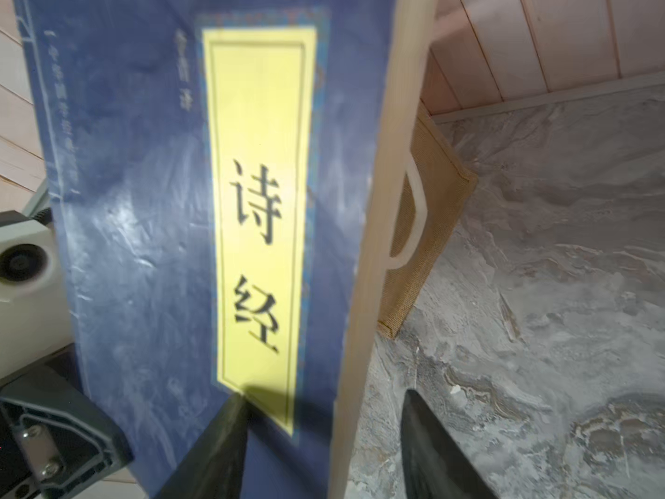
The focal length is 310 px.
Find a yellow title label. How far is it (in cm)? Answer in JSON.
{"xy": [257, 61], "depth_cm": 7.0}
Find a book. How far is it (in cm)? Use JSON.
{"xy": [227, 77], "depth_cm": 7.5}
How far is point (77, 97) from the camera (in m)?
0.10
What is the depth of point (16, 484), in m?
0.15
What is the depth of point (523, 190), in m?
0.40
